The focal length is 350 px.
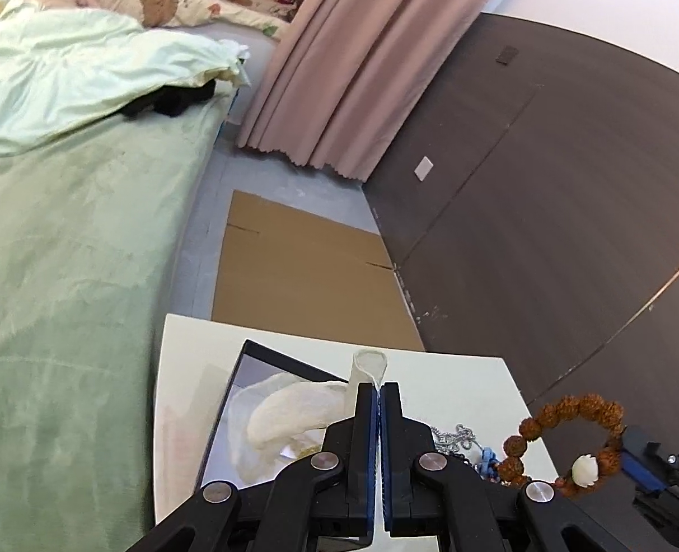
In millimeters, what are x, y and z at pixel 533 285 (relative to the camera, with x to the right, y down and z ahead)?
(504, 17, 797)

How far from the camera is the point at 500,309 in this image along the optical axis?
0.88 metres

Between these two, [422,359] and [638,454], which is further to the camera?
[422,359]

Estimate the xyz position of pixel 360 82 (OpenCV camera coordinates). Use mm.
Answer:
(73, -862, 1353)

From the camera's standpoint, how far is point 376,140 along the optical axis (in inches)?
62.95

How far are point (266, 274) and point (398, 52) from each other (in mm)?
1116

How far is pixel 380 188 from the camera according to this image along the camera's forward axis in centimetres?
166.2

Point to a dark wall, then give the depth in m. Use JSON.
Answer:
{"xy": [596, 223], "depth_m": 0.658}

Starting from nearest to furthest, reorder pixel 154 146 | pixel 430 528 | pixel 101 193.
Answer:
pixel 430 528, pixel 101 193, pixel 154 146

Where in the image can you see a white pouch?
[366, 365]

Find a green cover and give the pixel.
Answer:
[37, 279]

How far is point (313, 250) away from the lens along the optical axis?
123.0 centimetres

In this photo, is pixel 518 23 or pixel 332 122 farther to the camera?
pixel 332 122

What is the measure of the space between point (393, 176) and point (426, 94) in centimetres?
45.5

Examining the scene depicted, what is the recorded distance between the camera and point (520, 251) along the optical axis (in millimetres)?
859

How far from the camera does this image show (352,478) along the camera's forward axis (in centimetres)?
7.2

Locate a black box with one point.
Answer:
[239,401]

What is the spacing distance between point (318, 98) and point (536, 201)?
3.339 ft

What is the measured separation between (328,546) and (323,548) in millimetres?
11

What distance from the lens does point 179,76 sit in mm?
518

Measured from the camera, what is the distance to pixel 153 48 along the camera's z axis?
0.49 m
